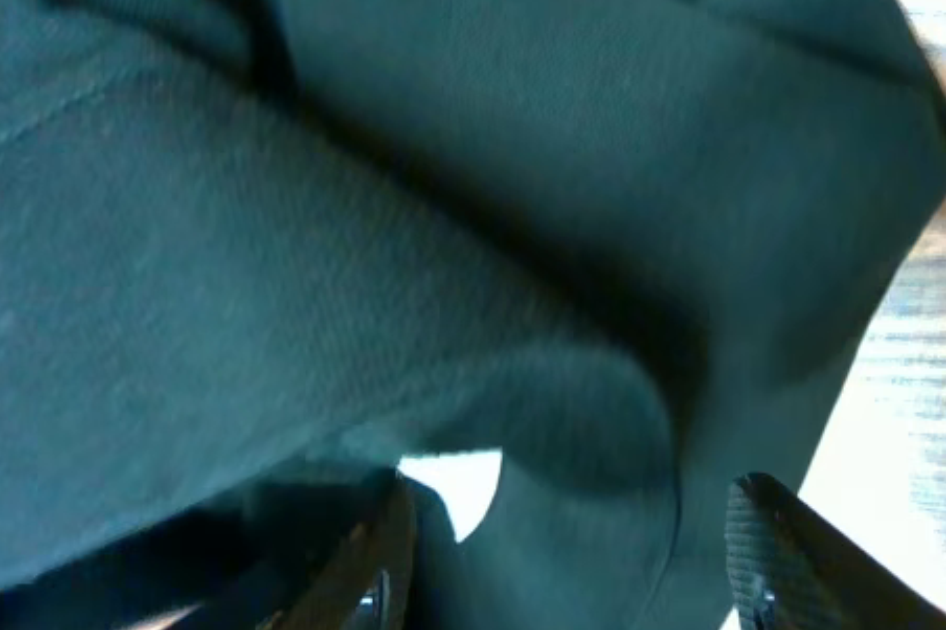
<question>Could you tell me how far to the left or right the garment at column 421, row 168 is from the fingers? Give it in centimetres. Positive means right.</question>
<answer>-3.1</answer>
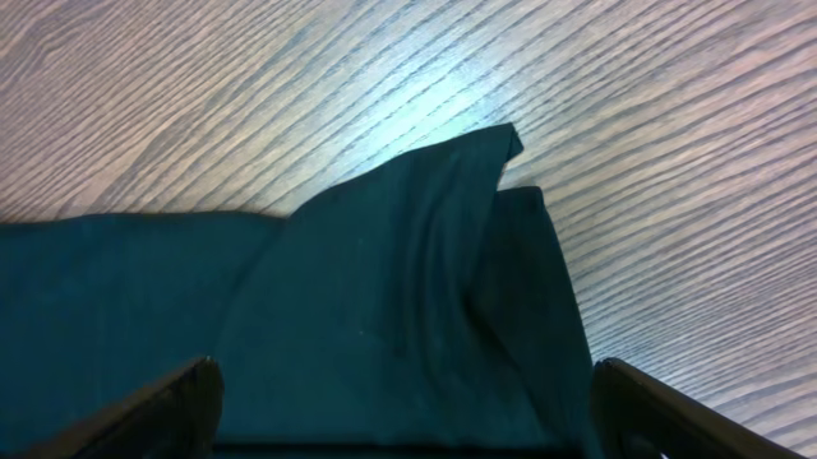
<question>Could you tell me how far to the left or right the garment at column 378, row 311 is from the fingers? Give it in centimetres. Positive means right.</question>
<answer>-1.6</answer>
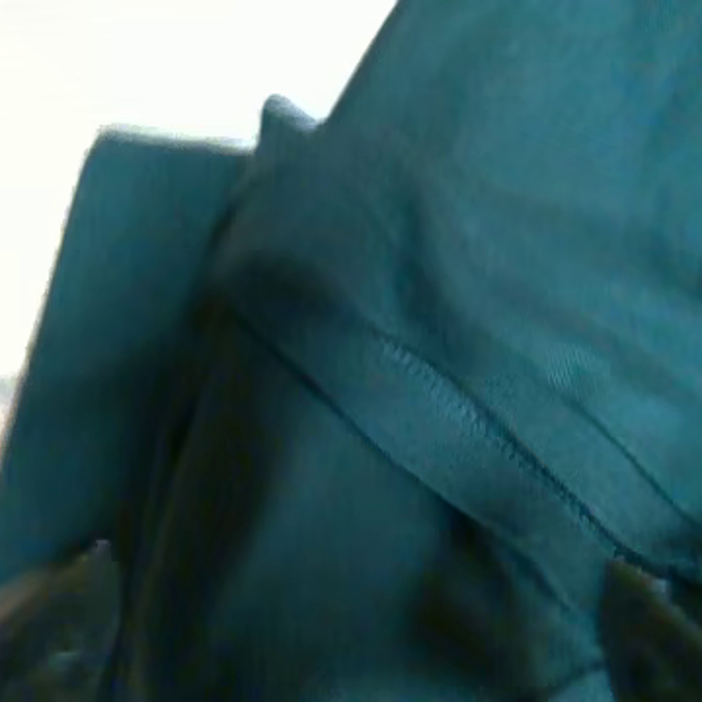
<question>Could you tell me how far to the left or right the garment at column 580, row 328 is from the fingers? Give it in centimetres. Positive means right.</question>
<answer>5.5</answer>
